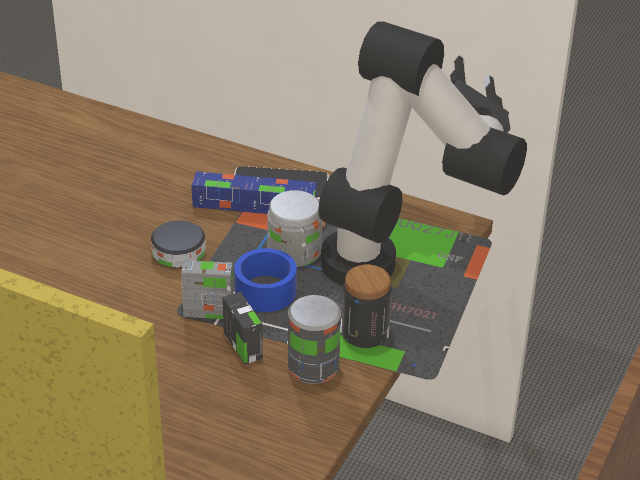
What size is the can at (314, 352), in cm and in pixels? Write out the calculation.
Physical size: about 12.6 cm
Opposite edges: (314, 295), (314, 383)
Apparent size = 383 - 295 = 88 px
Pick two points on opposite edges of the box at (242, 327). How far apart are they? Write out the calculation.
Physical size: about 10.4 cm
Opposite edges: (224, 297), (262, 358)
Apparent size = sqrt((262 - 224)^2 + (358 - 297)^2) = 72 px
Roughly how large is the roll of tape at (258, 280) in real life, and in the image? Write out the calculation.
Physical size: about 9.0 cm
Opposite edges: (235, 280), (295, 280)
Apparent size = 295 - 235 = 60 px
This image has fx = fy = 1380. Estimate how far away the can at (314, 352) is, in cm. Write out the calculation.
Distance from the camera = focal length * physical size / apparent size = 1380 * 12.6 / 88 = 197.6 cm
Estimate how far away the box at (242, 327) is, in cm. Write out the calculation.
Distance from the camera = focal length * physical size / apparent size = 1380 * 10.4 / 72 = 199.3 cm
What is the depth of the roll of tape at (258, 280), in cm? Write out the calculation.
Distance from the camera = focal length * physical size / apparent size = 1380 * 9.0 / 60 = 207.0 cm
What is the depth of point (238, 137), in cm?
283.5
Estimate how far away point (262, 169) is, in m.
2.365
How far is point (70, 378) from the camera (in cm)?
126.4
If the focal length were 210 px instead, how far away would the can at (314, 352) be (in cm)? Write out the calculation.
Distance from the camera = focal length * physical size / apparent size = 210 * 12.6 / 88 = 30.1 cm
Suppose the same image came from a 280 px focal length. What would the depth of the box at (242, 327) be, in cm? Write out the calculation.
Distance from the camera = focal length * physical size / apparent size = 280 * 10.4 / 72 = 40.4 cm
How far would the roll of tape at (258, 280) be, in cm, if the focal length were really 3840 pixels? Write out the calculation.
Distance from the camera = focal length * physical size / apparent size = 3840 * 9.0 / 60 = 576.0 cm
